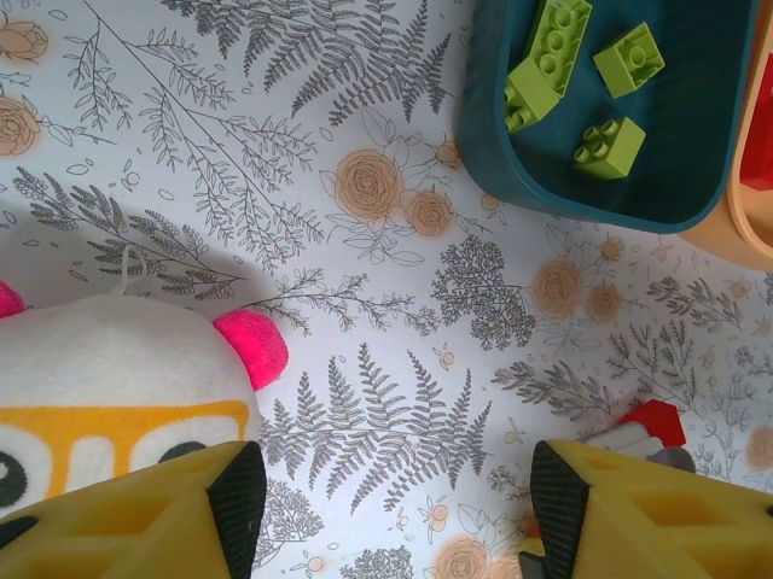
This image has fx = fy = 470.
Operator: Looking at the image, is the doll located at <109, 374> situated on the gripper's left or right? Answer in a sentence.
Robot: Aligning the TCP with the doll located at <109, 374> requires a shift to the left.
Operator: depth from camera for the doll located at <109, 374>
Answer in a sentence.
Robot: Seen from the camera, the doll located at <109, 374> lies at a depth of 16.2 cm.
